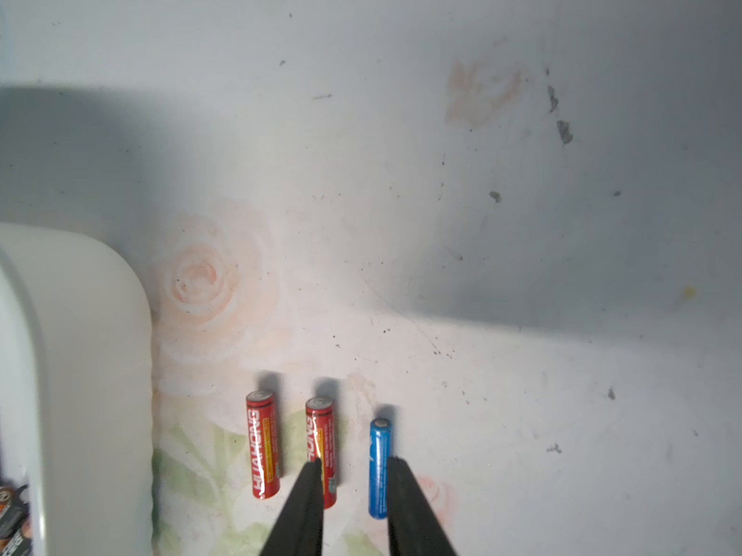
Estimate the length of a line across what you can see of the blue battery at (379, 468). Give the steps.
Real size ≈ 4.7 cm
Opposite edges: (378, 519), (381, 418)
Apparent size = √((381 - 378)² + (519 - 418)²) = 101 px
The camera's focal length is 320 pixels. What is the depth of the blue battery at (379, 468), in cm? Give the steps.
Depth = focal length × real size / apparent size = 320 × 4.7 / 101 = 14.9 cm
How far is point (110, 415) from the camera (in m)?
0.139
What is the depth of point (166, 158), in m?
0.155
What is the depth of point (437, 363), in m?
0.146
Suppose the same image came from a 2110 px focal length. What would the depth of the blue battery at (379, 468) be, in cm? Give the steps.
Depth = focal length × real size / apparent size = 2110 × 4.7 / 101 = 98.2 cm
